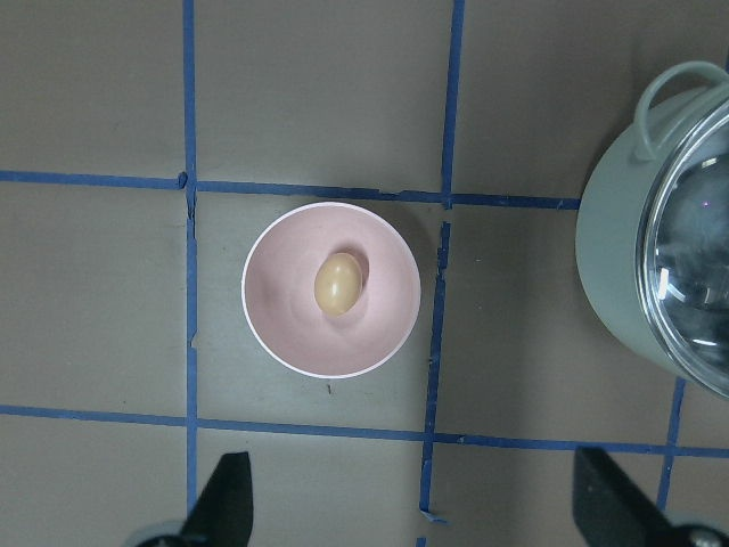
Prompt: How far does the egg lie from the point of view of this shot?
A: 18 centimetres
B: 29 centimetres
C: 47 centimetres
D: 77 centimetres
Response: C

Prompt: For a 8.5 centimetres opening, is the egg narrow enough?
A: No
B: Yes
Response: B

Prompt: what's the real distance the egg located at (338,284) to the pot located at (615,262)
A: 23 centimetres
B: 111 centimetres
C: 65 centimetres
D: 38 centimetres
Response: A

